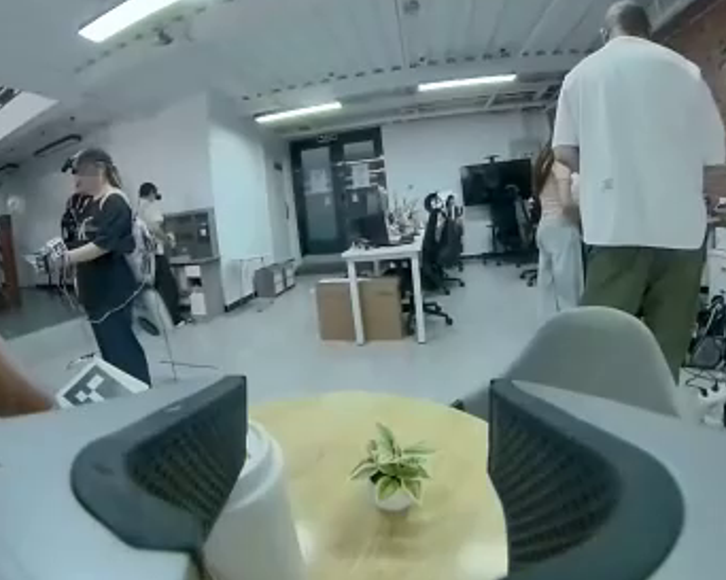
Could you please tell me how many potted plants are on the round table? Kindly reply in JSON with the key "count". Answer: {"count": 1}
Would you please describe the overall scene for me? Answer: This is a bright, white-walled workspace with desks, office chairs and several people standing around. In the foreground, a round table holding a small plant and a white cylindrical object sits between two dark gripper fingers. Long ceiling lights shine overhead.
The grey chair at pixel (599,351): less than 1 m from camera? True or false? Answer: True.
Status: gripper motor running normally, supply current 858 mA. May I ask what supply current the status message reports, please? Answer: The reported supply current is 858 mA.
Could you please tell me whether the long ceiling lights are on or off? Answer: They are on.
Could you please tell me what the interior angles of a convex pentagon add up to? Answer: 540 degrees
